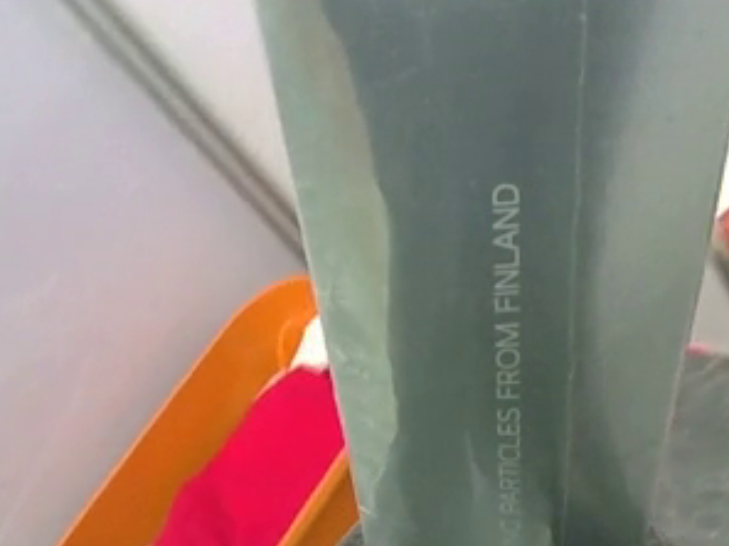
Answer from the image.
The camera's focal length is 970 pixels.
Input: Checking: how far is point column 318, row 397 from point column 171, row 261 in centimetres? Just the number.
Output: 21.6
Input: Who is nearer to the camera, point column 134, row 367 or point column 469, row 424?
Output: point column 469, row 424
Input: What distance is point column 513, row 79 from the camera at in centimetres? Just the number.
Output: 7.4
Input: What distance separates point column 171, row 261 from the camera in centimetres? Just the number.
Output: 96.5
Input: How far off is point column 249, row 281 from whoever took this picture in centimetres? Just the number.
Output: 101.8
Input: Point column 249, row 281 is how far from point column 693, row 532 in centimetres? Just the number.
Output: 52.7
